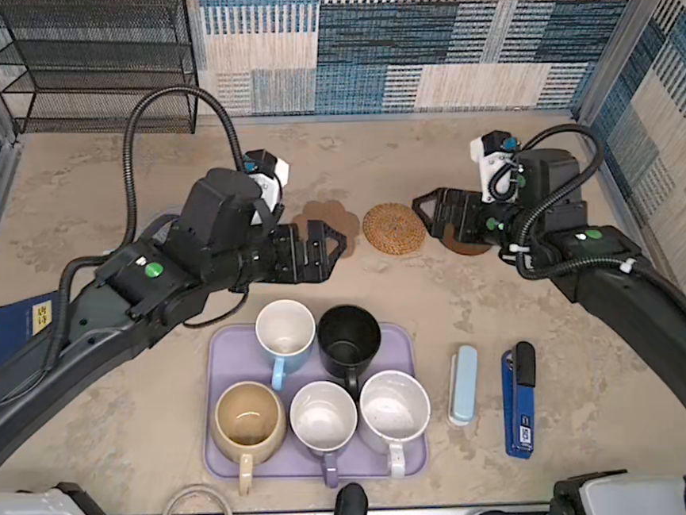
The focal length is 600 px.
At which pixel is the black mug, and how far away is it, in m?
(349, 335), 0.872 m
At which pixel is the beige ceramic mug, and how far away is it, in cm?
(250, 418), 85.0 cm
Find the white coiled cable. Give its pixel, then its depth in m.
(186, 488), 0.788 m
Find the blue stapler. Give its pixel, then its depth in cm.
(519, 407), 85.5 cm
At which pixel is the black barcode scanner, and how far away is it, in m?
(349, 514), 0.729 m
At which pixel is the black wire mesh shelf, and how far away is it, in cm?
(73, 44), 112.1 cm
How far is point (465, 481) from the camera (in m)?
0.81
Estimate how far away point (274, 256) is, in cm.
64.7
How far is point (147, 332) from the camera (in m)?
0.51
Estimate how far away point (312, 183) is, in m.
1.12
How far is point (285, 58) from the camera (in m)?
1.16
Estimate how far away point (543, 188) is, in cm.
66.3
